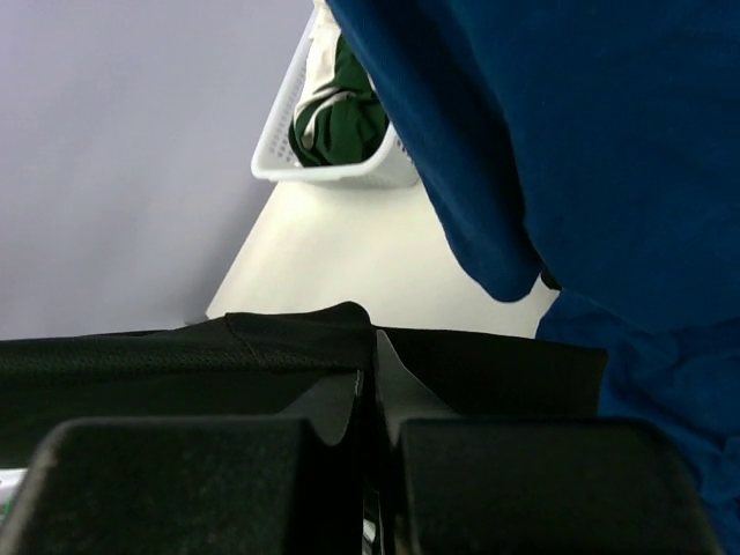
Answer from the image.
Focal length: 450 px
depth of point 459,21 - 13.8cm.
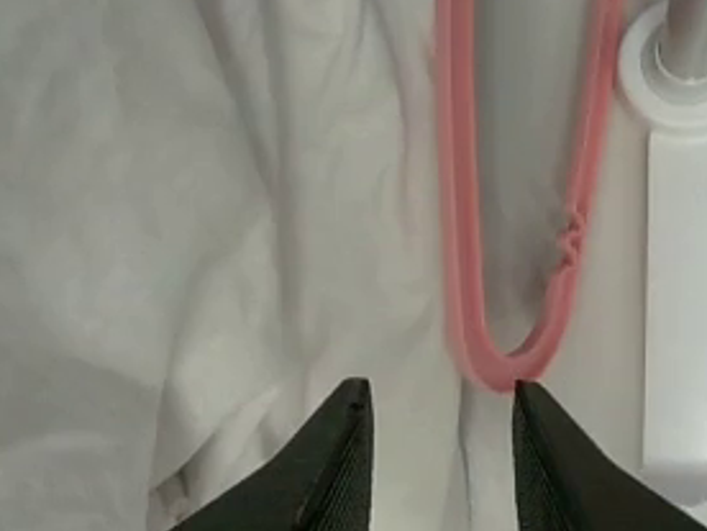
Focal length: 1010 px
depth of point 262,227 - 34.3cm.
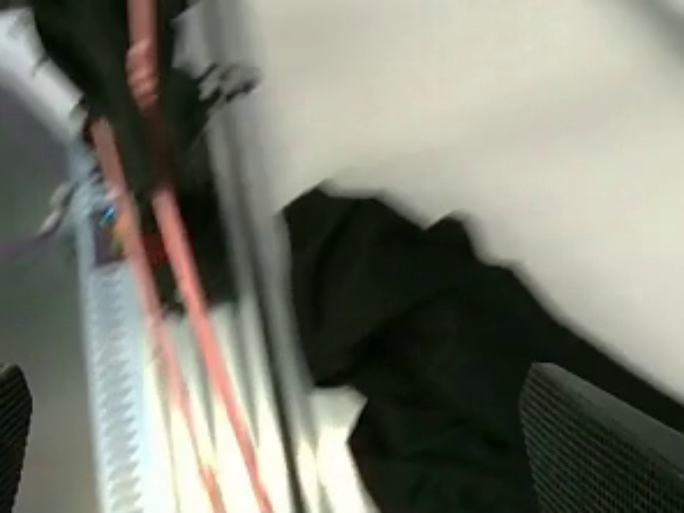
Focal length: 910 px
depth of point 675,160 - 65.9cm.
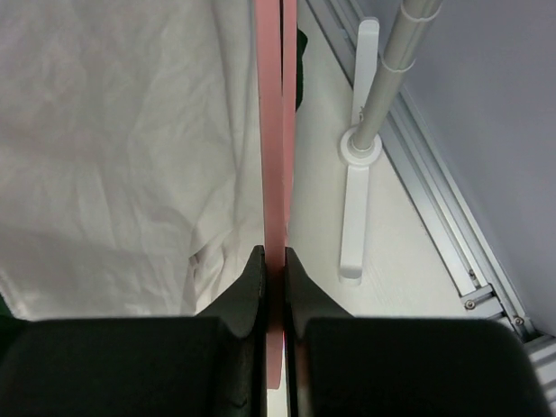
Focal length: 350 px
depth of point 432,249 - 47.9cm.
